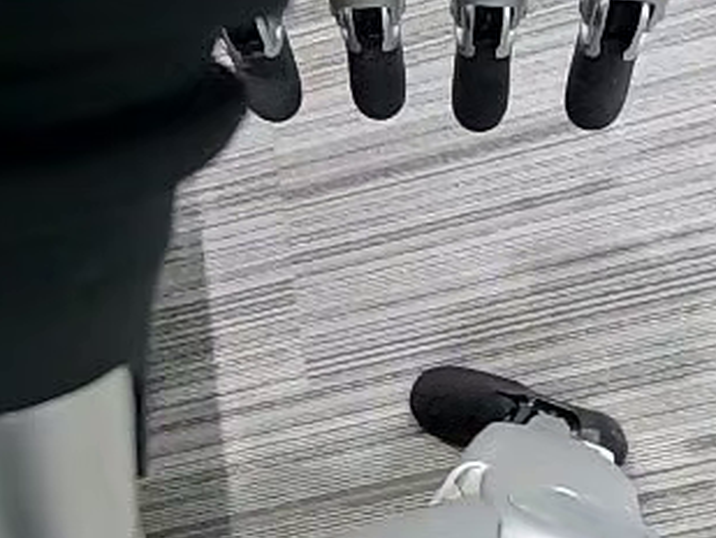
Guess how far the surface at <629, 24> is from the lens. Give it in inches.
5.8 in from the camera.
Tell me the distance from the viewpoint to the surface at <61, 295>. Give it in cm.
6.8 cm.
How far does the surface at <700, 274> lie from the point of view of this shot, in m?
The camera is 0.610 m from the surface at <700, 274>.
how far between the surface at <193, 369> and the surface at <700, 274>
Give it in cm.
That's roughly 46.6 cm.
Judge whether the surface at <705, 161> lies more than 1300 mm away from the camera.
nope
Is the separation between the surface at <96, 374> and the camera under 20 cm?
yep
